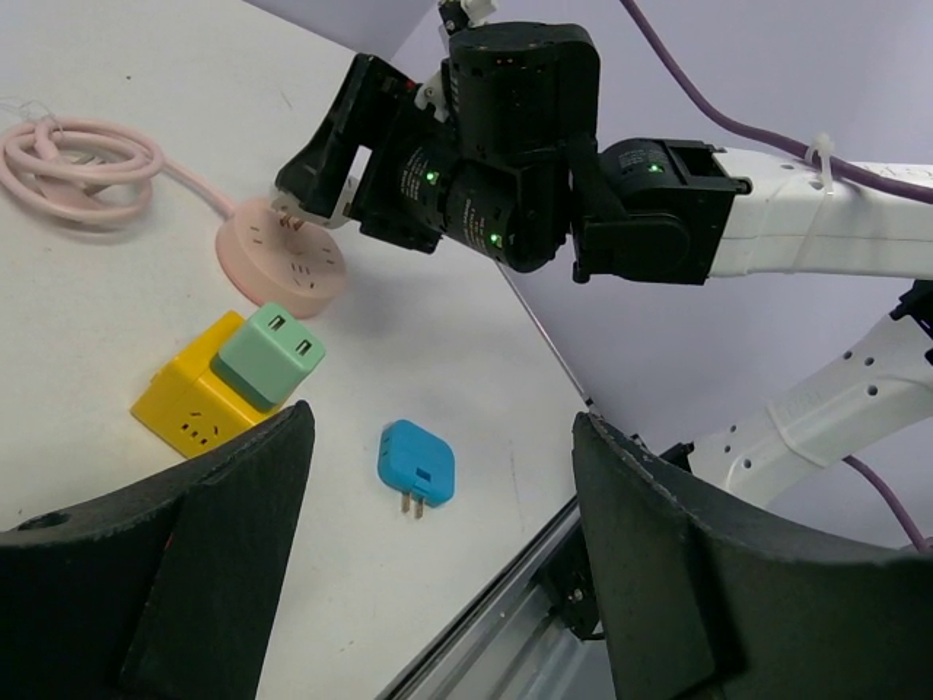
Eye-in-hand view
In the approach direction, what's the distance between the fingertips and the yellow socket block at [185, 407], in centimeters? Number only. 9
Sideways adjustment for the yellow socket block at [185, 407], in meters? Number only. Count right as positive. -0.14
